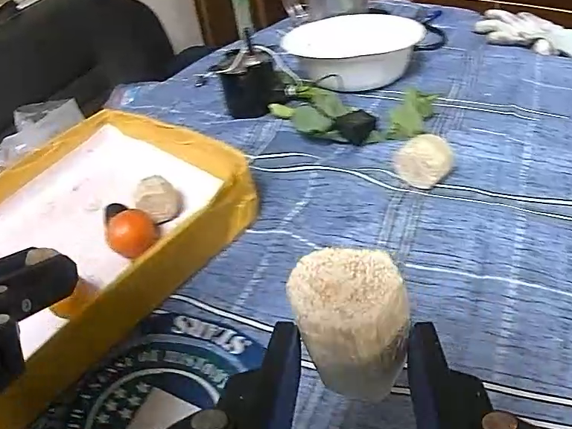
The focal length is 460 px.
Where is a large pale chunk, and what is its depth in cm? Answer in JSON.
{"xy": [349, 319], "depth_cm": 10.5}
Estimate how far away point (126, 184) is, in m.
0.35
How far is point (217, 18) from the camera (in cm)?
130.0
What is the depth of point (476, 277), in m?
0.25
